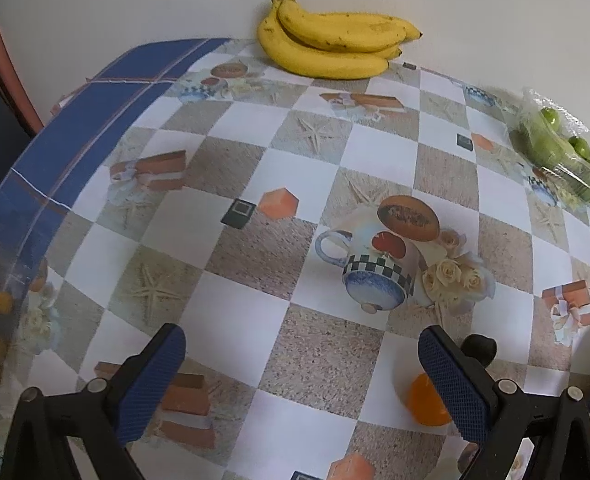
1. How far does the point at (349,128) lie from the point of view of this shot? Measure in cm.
25.4cm
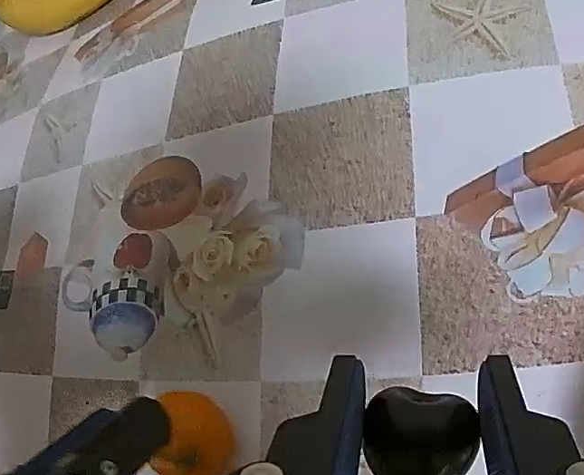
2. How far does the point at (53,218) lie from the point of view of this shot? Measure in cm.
31.2cm
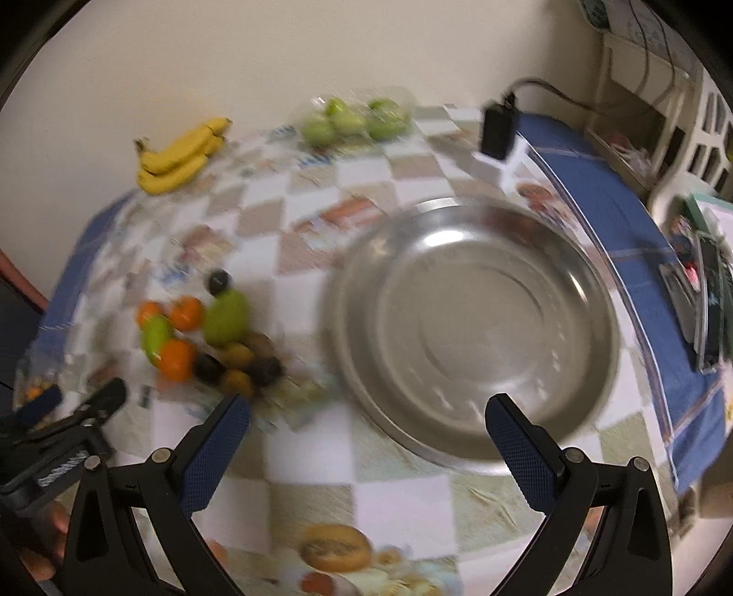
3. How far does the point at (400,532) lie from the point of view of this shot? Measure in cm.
14.5cm
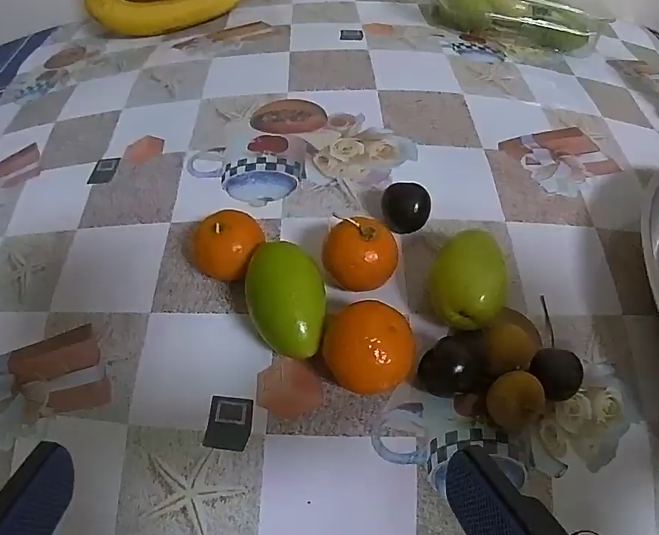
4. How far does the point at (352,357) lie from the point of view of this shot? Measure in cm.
17.6cm
